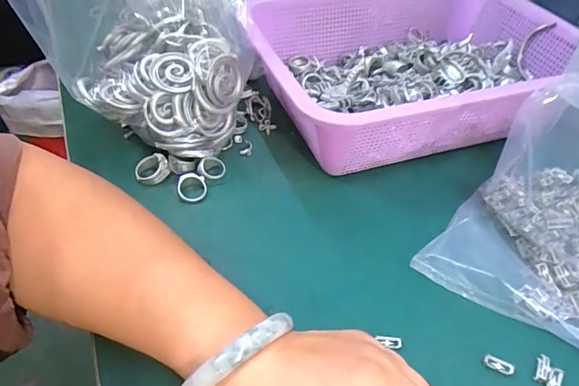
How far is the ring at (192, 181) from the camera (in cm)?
35.2
